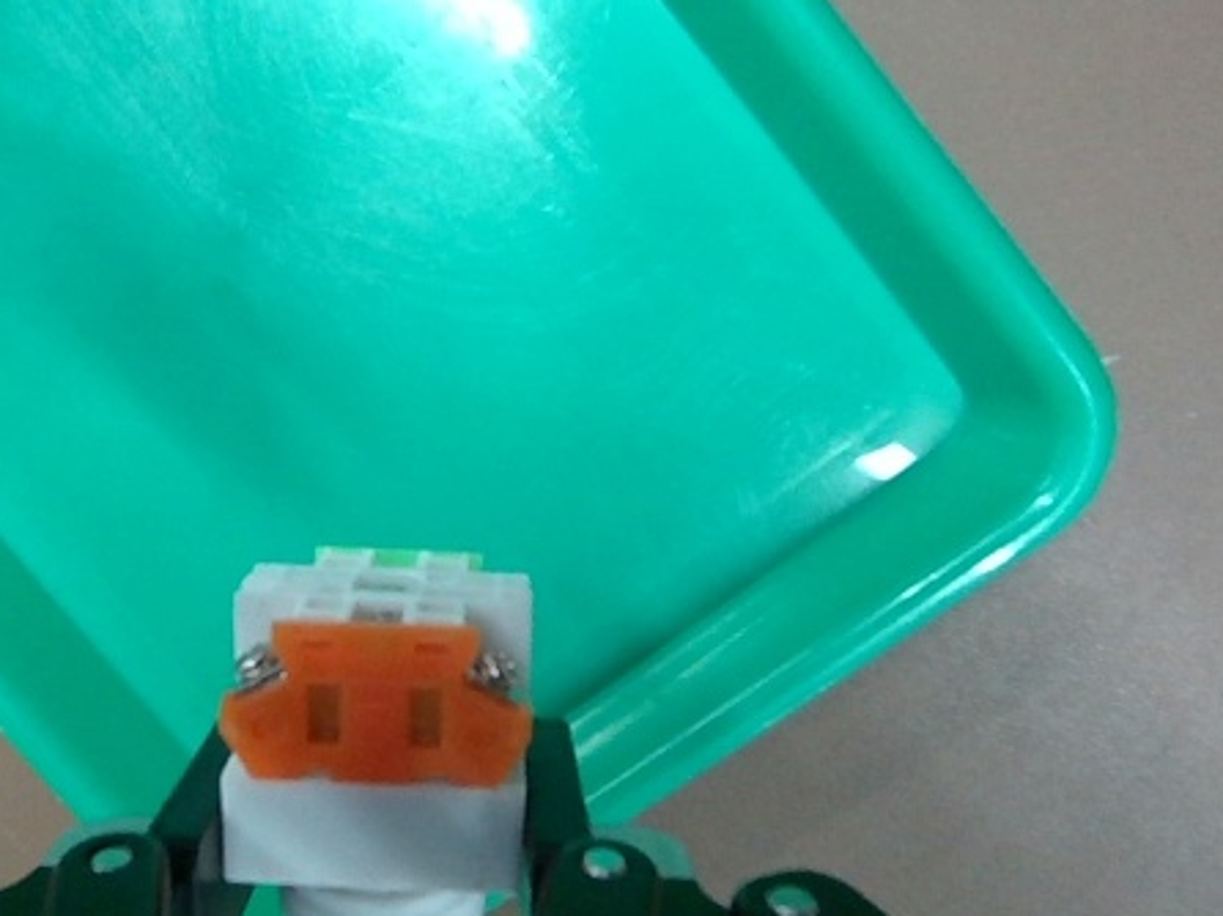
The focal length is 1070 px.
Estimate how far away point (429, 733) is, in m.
0.124
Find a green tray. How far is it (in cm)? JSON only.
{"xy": [163, 171], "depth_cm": 25.6}
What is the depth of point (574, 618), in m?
0.264
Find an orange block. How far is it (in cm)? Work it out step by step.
Location: (377, 706)
Edge pixels: (226, 699), (528, 707)
Size in pixels = √((528 - 226)² + (707 - 699)²) = 302 px
Real size ≈ 3.5 cm
Distance = focal length × real size / size in pixels = 1070 × 3.5 / 302 = 12.4 cm
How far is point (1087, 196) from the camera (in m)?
0.231
